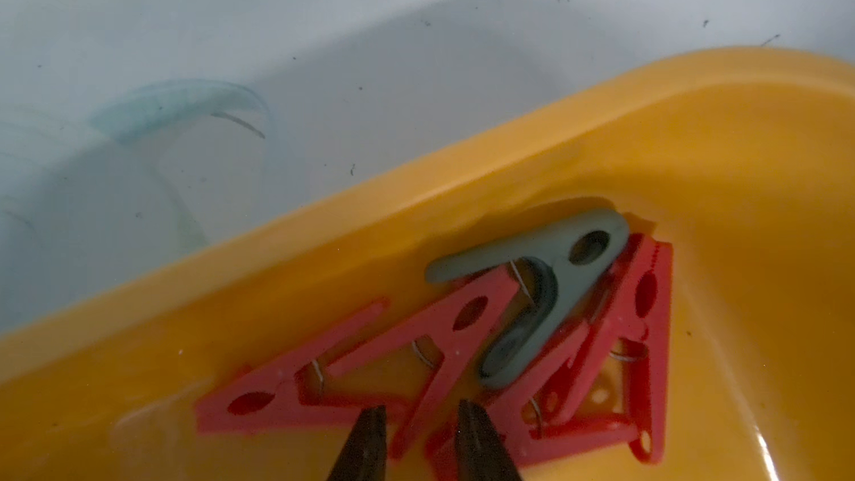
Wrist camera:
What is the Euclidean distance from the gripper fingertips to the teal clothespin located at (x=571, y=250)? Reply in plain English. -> From the end effector fingertips to the teal clothespin located at (x=571, y=250) it is 5.4 centimetres.
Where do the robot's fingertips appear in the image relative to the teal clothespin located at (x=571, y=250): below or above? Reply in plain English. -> In the image, the robot's fingertips are below the teal clothespin located at (x=571, y=250).
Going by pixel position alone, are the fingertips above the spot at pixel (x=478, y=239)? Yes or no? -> No.
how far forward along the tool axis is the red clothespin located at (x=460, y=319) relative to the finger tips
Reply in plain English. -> The fingertips would draw even with the red clothespin located at (x=460, y=319) after a forward move of 1.6 centimetres.
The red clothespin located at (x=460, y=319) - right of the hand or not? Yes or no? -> yes
